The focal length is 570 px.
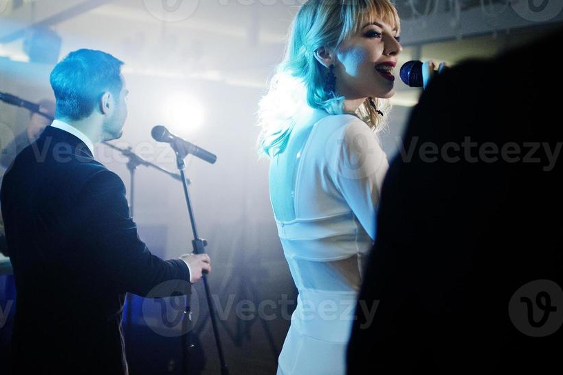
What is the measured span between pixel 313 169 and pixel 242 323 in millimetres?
4895

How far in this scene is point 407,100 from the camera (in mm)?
10630

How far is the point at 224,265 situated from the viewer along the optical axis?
6466mm

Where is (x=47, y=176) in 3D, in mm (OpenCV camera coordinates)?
(-751, -36, 1773)

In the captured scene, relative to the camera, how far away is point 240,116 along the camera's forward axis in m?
8.40

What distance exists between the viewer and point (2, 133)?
6.85m

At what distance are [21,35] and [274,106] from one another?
5.34 meters

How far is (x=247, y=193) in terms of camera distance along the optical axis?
791 cm

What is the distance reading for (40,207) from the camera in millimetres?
1764

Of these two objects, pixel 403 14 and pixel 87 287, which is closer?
pixel 87 287

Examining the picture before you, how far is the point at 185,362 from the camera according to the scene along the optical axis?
2.40 m

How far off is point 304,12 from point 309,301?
2.27ft

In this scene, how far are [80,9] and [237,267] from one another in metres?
2.99

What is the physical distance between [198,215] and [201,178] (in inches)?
21.1

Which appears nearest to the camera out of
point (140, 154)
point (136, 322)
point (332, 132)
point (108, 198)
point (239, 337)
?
point (332, 132)

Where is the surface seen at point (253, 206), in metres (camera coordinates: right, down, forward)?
(-0.40, 0.25, 7.77)

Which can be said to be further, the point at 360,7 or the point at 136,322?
the point at 136,322

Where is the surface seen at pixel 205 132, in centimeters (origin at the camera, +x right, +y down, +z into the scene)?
(-109, -78, 800)

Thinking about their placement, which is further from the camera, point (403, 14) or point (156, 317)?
point (403, 14)

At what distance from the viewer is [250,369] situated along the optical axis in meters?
4.70

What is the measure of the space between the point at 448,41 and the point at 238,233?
289 cm

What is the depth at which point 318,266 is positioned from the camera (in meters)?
1.24

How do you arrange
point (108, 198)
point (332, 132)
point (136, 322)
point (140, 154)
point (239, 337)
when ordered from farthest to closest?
point (140, 154)
point (239, 337)
point (136, 322)
point (108, 198)
point (332, 132)
